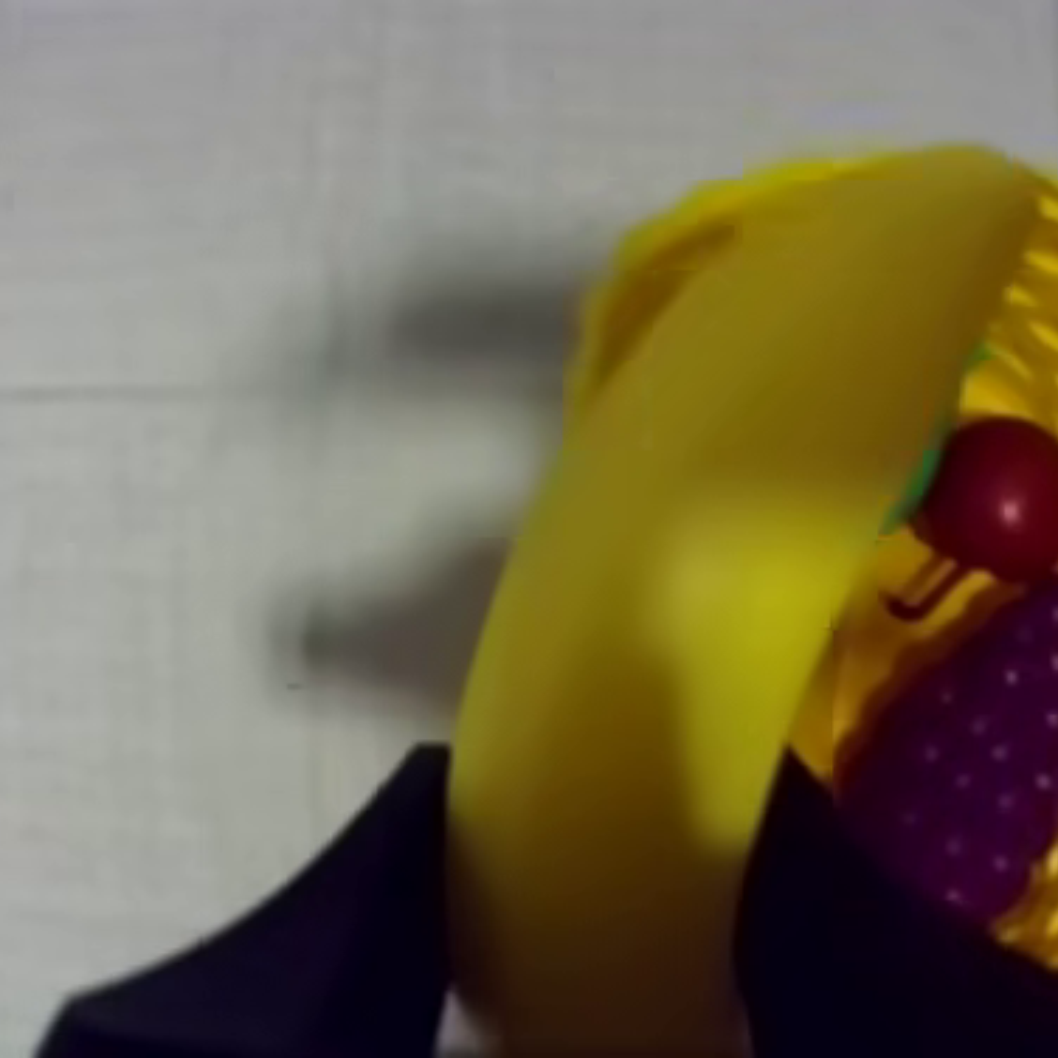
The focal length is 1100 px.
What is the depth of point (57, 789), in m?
0.289
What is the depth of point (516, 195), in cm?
30.6
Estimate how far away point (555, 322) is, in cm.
30.5
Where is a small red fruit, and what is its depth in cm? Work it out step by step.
Location: (997, 491)
Endpoints: (975, 566), (1038, 427)
Size in pixels = sqrt((1038 - 975)**2 + (566 - 427)**2) = 153 px
Real size ~ 4.0 cm
Depth = focal length * real size / size in pixels = 1100 * 4.0 / 153 = 28.8 cm
